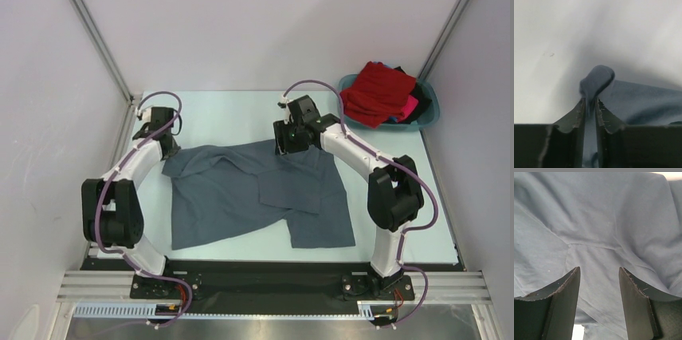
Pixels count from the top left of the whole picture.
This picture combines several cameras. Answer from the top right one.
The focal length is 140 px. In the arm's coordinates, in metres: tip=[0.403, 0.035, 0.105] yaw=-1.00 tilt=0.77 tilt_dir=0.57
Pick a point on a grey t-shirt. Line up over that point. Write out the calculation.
Grey t-shirt: at (646, 101)
Where the gripper would land: (590, 89)
Gap right in the picture ~ 0.088 m
Gap up in the picture ~ -0.016 m
Picture right, in the arm's axes = (cos(yaw), sin(yaw)) = (cos(-1.00), sin(-1.00)) = (0.540, -0.841)
Picture up, in the arm's axes = (-sin(yaw), cos(yaw)) = (0.841, 0.540)
Move = gap right * picture right + gap up * picture up = 0.088 * (0.540, -0.841) + (-0.016) * (0.841, 0.540) = (0.034, -0.083) m
Goal = tip + move = (0.403, 0.035) + (0.034, -0.083) = (0.437, -0.048) m
Length of the move = sqrt(0.034**2 + (-0.083)**2) = 0.090 m
Lined up before the move (within 0.02 m)? 0.090 >= 0.02, so no
